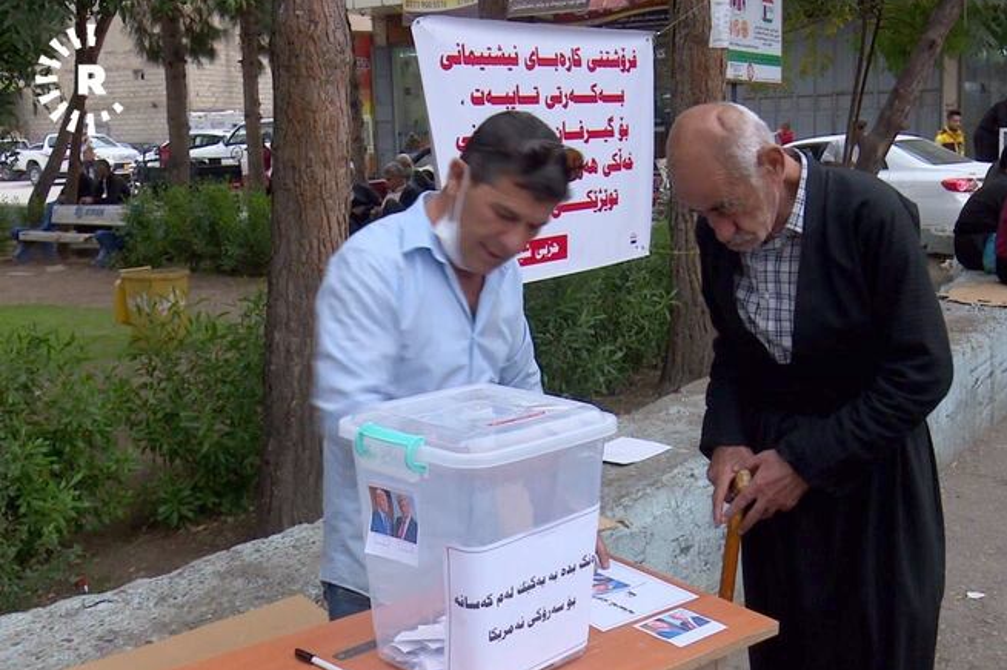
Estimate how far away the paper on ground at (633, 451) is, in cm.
398.0
